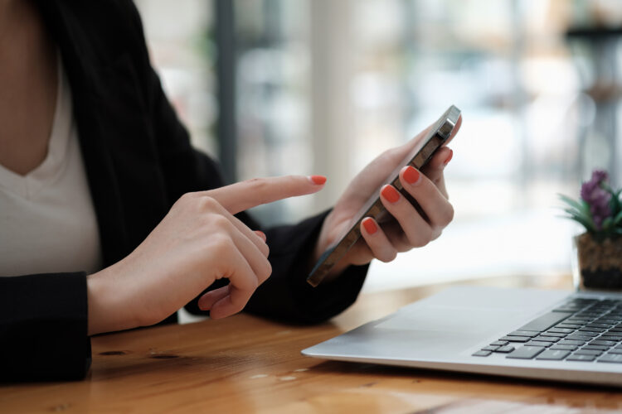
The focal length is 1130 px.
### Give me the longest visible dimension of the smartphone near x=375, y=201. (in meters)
approx. 0.145 meters

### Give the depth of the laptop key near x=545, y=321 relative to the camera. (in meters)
approx. 0.677 meters

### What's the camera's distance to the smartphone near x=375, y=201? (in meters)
approx. 0.712 meters

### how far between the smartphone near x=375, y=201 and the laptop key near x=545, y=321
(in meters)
approx. 0.128 meters

